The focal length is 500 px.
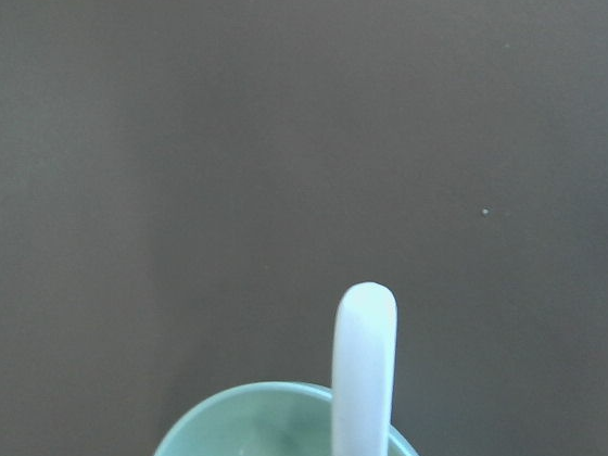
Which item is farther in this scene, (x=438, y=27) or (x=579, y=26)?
(x=438, y=27)

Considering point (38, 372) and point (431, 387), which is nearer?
point (431, 387)

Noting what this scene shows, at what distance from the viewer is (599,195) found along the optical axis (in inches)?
8.49

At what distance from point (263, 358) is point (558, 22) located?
0.706ft

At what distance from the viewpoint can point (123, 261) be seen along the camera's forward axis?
0.295 metres

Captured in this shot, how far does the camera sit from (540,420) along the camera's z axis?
0.215 metres

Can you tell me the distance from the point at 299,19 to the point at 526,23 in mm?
115

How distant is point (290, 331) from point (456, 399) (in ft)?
0.279

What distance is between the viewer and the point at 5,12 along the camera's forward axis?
346 millimetres

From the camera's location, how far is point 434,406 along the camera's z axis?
9.07 inches

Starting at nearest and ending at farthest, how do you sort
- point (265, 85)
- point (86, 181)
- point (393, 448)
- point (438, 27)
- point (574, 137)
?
point (393, 448)
point (574, 137)
point (438, 27)
point (265, 85)
point (86, 181)

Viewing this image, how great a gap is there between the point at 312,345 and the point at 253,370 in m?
0.035

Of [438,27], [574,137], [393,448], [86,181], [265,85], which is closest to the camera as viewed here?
[393,448]

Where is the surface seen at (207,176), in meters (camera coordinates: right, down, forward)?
(-0.054, -0.029, 0.280)

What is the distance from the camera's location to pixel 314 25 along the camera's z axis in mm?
267

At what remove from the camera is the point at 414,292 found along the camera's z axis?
0.238m

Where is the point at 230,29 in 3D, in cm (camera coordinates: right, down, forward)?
(-4.2, -11.3, 28.4)

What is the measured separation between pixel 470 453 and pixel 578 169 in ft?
0.441

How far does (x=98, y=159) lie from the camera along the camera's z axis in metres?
0.307

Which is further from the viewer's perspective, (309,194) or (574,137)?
(309,194)

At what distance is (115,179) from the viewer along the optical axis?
301 mm

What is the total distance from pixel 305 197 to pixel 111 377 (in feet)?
0.504

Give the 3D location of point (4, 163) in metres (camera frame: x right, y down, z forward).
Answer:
(-0.197, -0.043, 0.332)
